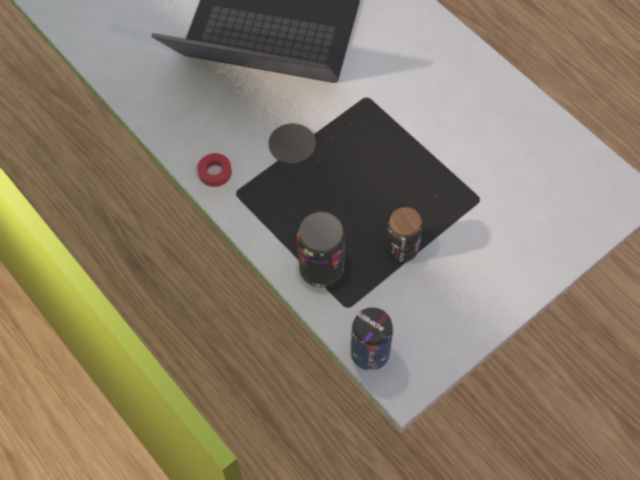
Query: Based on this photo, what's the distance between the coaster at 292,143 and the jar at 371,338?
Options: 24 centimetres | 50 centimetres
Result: 50 centimetres
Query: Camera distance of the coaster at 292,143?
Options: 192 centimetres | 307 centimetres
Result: 192 centimetres
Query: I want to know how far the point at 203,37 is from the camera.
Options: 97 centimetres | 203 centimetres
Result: 203 centimetres
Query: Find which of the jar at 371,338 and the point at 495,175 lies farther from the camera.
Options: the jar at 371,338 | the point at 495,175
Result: the point at 495,175
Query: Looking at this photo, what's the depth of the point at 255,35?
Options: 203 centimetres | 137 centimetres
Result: 203 centimetres
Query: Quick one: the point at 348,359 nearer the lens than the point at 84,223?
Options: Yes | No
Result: Yes
